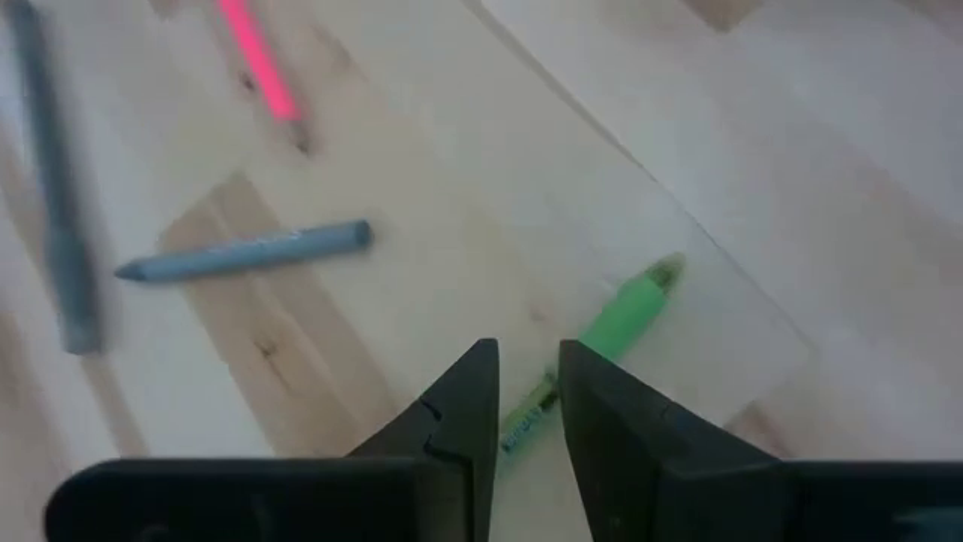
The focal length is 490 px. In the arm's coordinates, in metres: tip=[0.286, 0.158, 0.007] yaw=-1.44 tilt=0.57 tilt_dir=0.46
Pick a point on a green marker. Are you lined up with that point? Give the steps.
Green marker: at (620, 324)
Going straight down, the gripper lands at: (540, 358)
Error right in the picture ≈ 0.021 m
Error up in the picture ≈ 0.008 m
Picture right, in the arm's axes = (cos(yaw), sin(yaw)) = (cos(-1.44), sin(-1.44)) = (0.130, -0.991)
Picture up, in the arm's axes = (-sin(yaw), cos(yaw)) = (0.991, 0.130)
Move = error right × picture right + error up × picture up = 0.021 × (0.130, -0.991) + 0.008 × (0.991, 0.130) = (0.011, -0.020) m
New position = tip + move = (0.286, 0.158) + (0.011, -0.020) = (0.297, 0.138) m
Distance to move = √(0.011² + (-0.020)²) = 0.023 m
Lined up (within 0.02 m)? 0.023 ≥ 0.02, so no
